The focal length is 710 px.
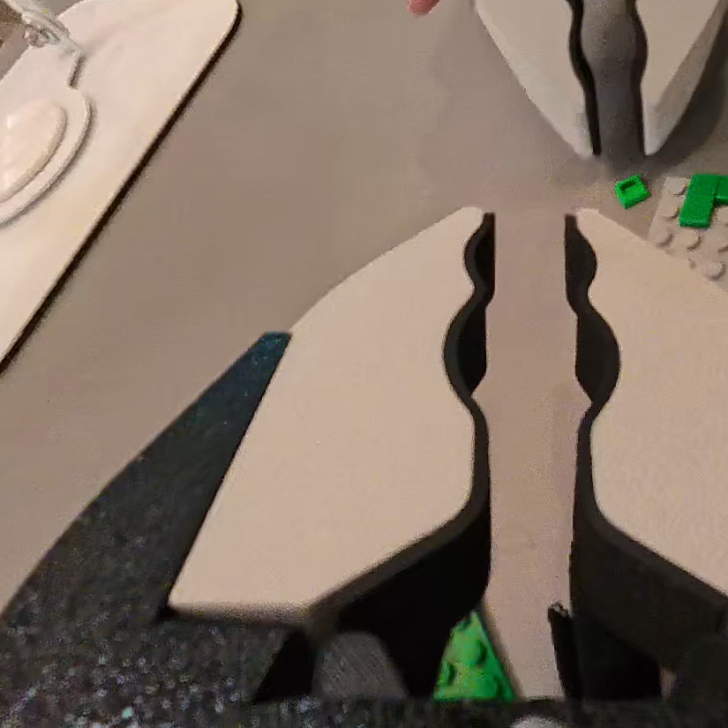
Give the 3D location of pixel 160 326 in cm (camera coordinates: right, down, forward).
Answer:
(-6.9, -1.6, 28.2)

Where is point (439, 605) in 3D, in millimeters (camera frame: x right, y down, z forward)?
(9, 24, 76)

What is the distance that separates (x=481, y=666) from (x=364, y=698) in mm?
113

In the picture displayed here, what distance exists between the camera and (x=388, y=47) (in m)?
0.281

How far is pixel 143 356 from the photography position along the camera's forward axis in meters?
0.279

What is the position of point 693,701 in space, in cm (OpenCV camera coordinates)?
(2.6, 2.7, 5.6)

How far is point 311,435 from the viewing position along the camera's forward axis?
0.280 ft

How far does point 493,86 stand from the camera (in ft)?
0.787

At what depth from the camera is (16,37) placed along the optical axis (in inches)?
18.87

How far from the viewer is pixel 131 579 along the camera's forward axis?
75 mm

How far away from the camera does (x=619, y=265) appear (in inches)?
4.03

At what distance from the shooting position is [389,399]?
0.088 metres

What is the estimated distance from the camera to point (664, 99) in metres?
0.167
